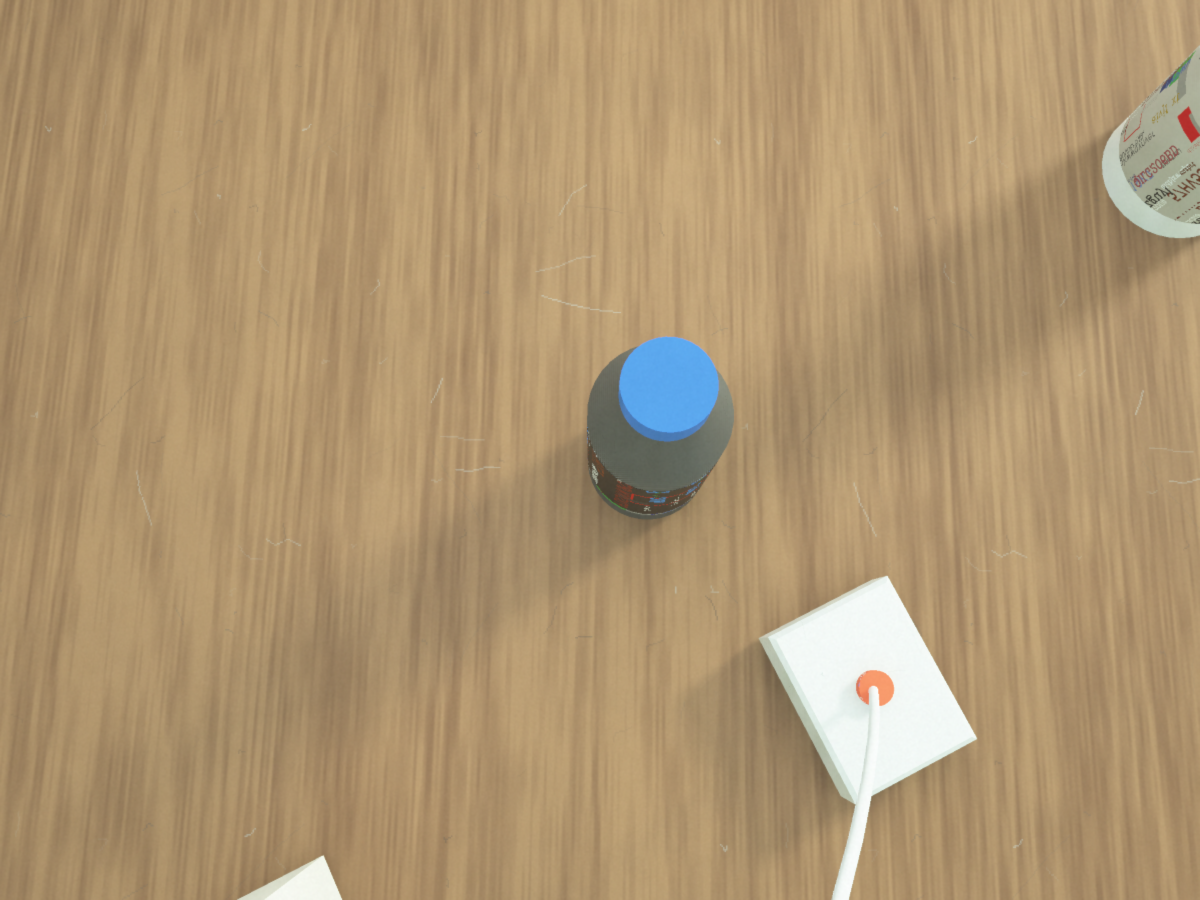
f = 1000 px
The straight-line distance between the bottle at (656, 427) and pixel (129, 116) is thirty-one centimetres.
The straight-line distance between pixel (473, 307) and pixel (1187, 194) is thirty centimetres.
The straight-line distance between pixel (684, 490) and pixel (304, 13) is twenty-nine centimetres.
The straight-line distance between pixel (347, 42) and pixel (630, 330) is nineteen centimetres.
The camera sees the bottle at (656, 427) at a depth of thirty centimetres.
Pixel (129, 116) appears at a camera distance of forty-five centimetres.
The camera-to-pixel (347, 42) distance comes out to forty-six centimetres.
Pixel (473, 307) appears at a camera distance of forty-four centimetres.
